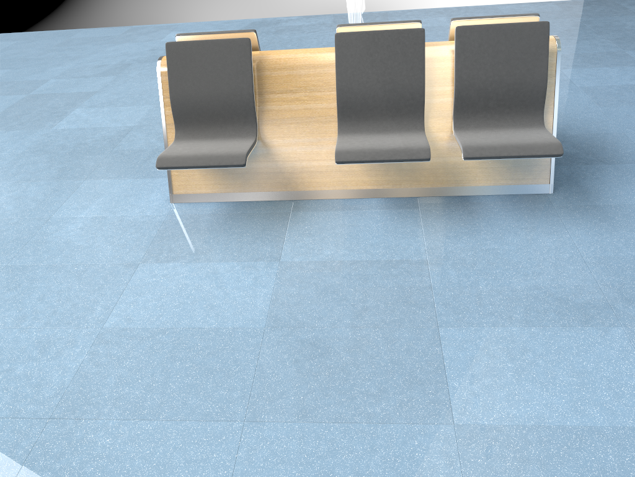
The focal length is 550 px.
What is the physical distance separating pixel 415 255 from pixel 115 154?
98.8 inches

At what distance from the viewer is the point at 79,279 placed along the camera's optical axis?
9.12ft

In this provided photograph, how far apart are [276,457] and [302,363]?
43 centimetres

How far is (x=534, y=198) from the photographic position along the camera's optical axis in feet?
10.3

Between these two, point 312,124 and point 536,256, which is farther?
point 312,124

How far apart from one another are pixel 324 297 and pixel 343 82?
127cm

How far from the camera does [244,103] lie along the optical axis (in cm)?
315

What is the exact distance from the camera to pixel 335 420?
195 centimetres

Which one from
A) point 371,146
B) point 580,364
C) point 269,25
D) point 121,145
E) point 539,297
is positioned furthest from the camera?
point 269,25

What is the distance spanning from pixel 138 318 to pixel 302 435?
1.01 metres

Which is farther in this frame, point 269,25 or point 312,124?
point 269,25

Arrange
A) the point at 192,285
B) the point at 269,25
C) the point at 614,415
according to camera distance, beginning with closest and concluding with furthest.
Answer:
the point at 614,415 → the point at 192,285 → the point at 269,25

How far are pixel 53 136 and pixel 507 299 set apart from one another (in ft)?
12.5

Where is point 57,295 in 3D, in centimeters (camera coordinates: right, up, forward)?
(-127, -28, 268)

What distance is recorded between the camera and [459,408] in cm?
195

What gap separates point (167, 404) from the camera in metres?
2.07

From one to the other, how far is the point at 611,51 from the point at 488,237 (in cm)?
372

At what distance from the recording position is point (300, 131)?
323cm

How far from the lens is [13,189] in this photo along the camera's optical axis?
371cm

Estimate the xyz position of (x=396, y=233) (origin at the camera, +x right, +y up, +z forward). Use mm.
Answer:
(422, 28, 2937)

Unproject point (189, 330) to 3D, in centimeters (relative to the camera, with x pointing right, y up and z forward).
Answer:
(-56, -40, 240)

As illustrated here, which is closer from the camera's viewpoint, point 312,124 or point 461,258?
point 461,258

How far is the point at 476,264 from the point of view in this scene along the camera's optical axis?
8.71 feet
